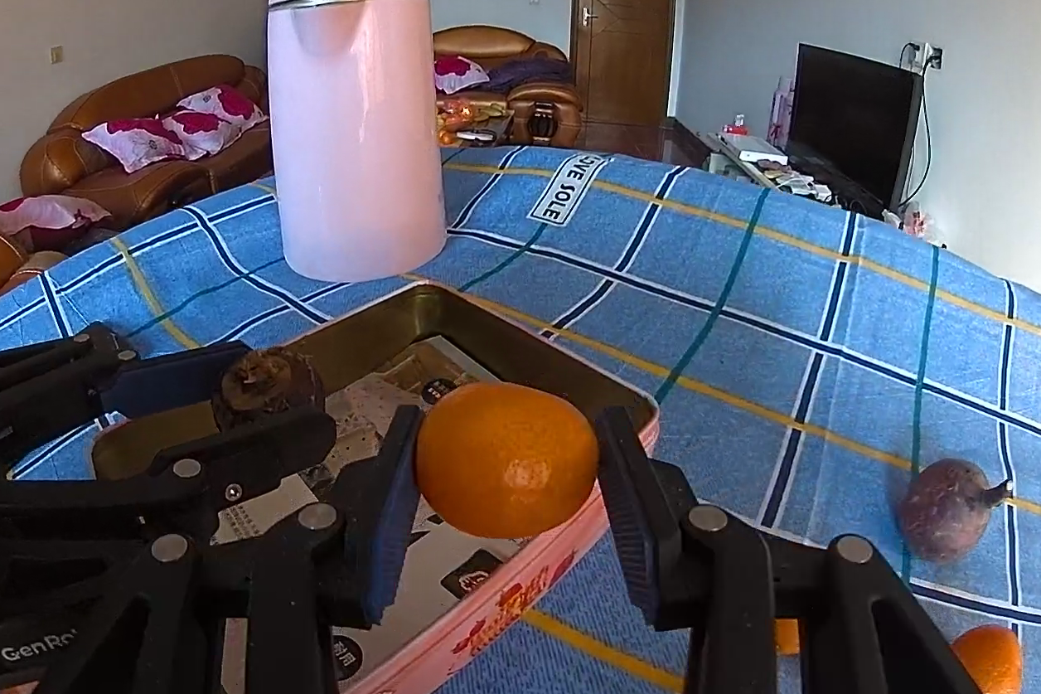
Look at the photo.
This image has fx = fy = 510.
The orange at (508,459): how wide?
Something like 0.038 meters.
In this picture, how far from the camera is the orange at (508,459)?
Somewhere near 0.095 meters.
